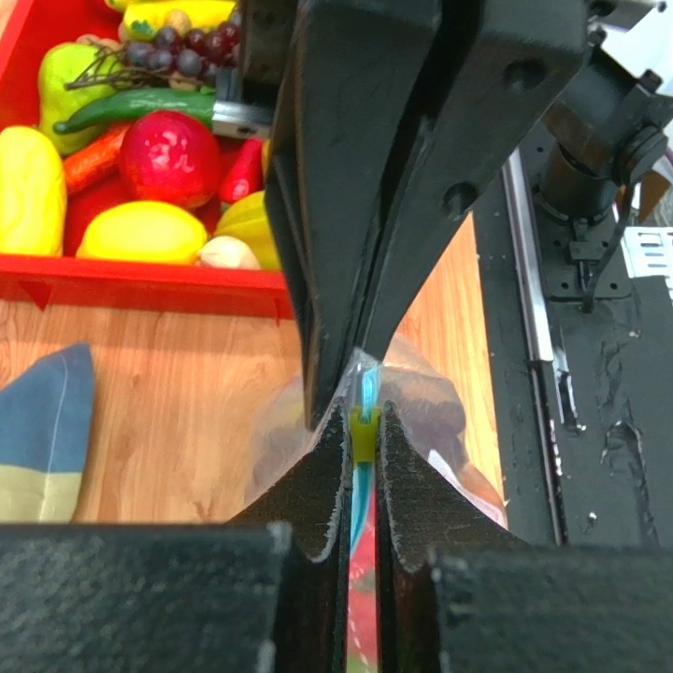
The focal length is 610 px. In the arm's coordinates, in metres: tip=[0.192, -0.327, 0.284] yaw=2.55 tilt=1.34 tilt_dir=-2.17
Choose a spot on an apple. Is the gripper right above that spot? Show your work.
Apple: pixel (168, 160)
Where the gripper would land: (361, 559)
Offset right in the image ≈ -0.145 m
Offset up in the image ≈ 0.264 m
Image right, in the arm's axes = (cos(yaw), sin(yaw)) = (cos(2.55), sin(2.55)) = (-0.830, 0.558)
Image up, in the arm's axes = (-sin(yaw), cos(yaw)) = (-0.558, -0.830)
Move = offset right × image right + offset up × image up = -0.145 × (-0.830, 0.558) + 0.264 × (-0.558, -0.830) = (-0.027, -0.300) m
Target = tip + move = (0.192, -0.327) + (-0.027, -0.300) = (0.165, -0.627) m
Distance to move = √((-0.027)² + (-0.300)²) = 0.301 m
Lined up (within 0.02 m)? 0.301 ≥ 0.02, so no
